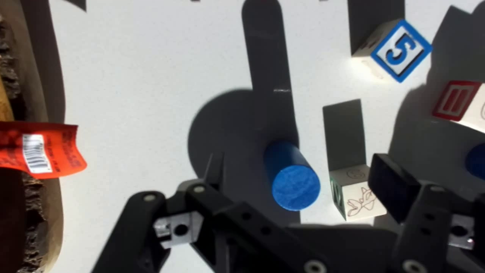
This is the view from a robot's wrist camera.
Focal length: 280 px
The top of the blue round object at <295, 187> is 2.4 inches above the tabletop.
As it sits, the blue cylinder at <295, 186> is 2.4 inches tall.
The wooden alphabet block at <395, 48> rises 1.2 inches from the tabletop.
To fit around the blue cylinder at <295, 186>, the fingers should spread 1.0 inches.
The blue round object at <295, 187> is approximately 1.1 inches in width.
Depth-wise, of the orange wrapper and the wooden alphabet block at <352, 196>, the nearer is the orange wrapper.
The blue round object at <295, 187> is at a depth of 6.4 inches.
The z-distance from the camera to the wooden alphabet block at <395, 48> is 6.9 inches.
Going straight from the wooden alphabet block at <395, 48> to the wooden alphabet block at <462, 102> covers 2.6 inches.
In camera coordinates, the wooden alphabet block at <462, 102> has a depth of 7.6 inches.
